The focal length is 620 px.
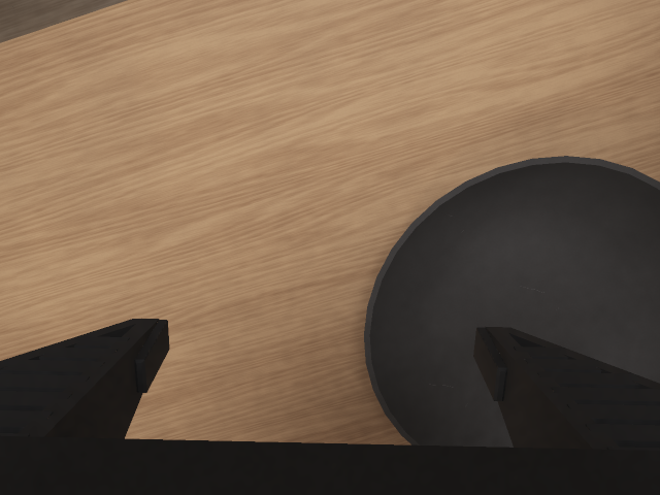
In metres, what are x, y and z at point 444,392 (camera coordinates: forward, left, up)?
(0.346, -0.064, -0.081)

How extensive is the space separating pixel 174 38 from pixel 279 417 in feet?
0.704

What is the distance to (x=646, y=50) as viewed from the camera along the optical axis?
0.990 ft

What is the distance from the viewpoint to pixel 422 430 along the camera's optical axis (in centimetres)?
33.4

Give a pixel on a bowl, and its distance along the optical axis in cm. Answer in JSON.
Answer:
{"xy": [520, 272], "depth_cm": 33.2}

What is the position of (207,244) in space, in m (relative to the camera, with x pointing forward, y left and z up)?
(0.331, 0.065, 0.001)

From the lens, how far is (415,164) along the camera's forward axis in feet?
1.045

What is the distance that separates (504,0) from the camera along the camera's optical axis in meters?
0.295

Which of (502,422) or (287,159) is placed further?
(502,422)

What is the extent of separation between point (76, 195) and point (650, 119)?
294mm

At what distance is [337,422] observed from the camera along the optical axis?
0.365 metres

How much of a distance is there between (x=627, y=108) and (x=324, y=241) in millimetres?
167

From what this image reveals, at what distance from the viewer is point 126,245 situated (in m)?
0.331

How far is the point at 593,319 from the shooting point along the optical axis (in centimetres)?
34.1

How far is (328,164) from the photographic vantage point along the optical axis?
318 mm

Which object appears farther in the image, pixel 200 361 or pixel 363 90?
pixel 200 361

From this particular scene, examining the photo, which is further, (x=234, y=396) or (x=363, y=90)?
(x=234, y=396)
